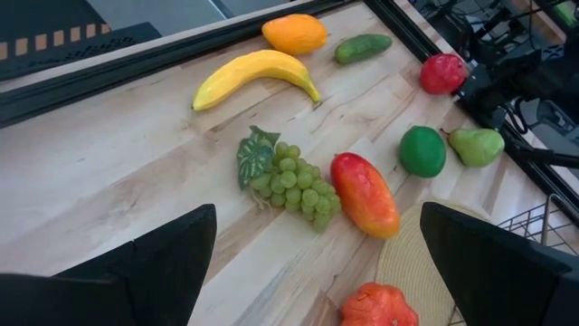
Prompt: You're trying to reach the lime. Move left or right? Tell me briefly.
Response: Right.

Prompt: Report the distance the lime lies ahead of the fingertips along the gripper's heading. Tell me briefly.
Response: Roughly 13.0 inches ahead of the tips.

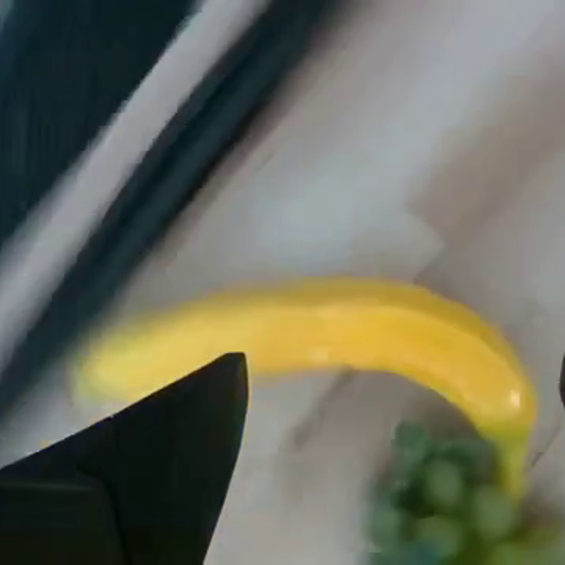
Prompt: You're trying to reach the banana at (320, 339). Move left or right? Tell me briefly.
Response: Left.

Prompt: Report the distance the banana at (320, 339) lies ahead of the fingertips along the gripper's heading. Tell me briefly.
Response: Roughly 3.0 inches ahead of the tips.

